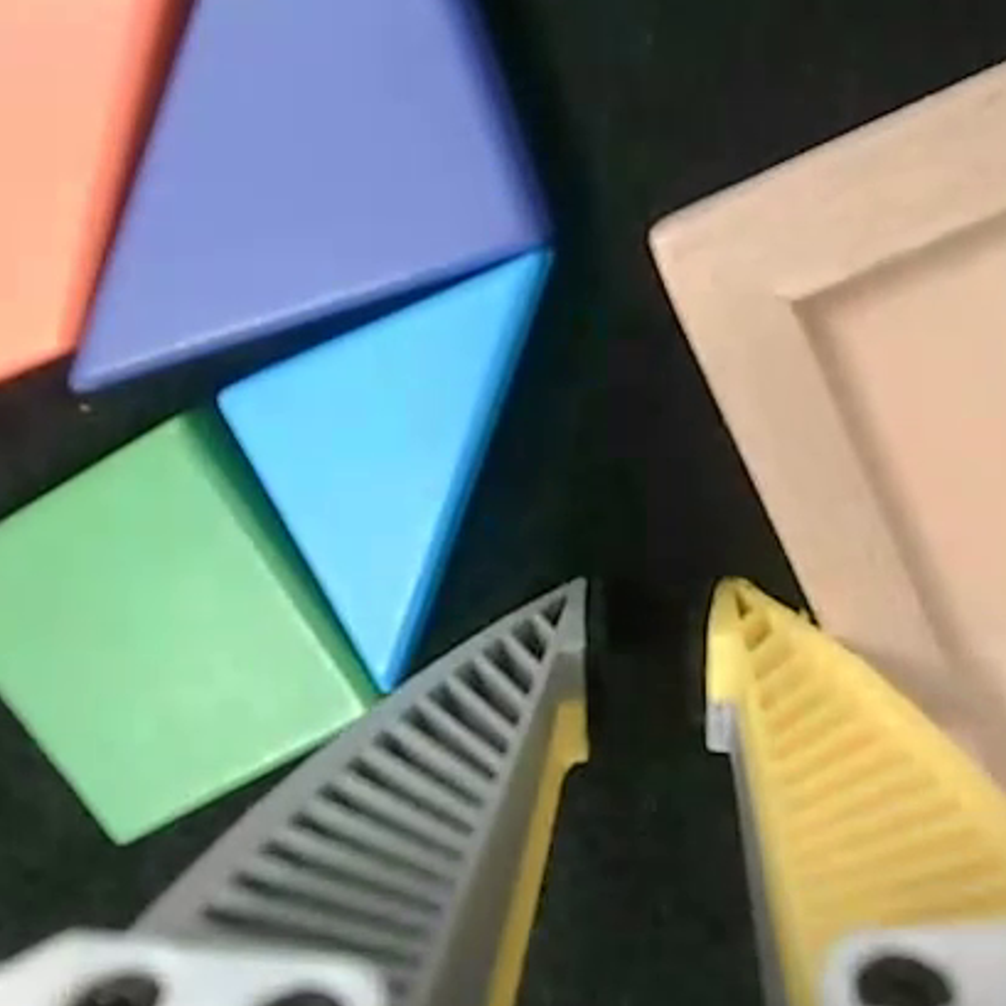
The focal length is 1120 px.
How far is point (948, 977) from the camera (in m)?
0.072
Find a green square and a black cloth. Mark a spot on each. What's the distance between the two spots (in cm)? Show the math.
Green square: pixel (141, 611), depth ≈ 11.2 cm
Black cloth: pixel (699, 20), depth ≈ 9.8 cm
Gap across the image ≈ 7.7 cm
Depth gap = 11.2 - 9.8 = 1.4 cm
Total distance = sqrt(gap across the image^2 + depth gap^2) = sqrt(7.7^2 + 1.4^2) = 7.8 cm
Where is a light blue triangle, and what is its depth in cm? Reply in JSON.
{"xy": [367, 431], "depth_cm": 10.6}
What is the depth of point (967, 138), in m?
0.093
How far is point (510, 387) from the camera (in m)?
0.111
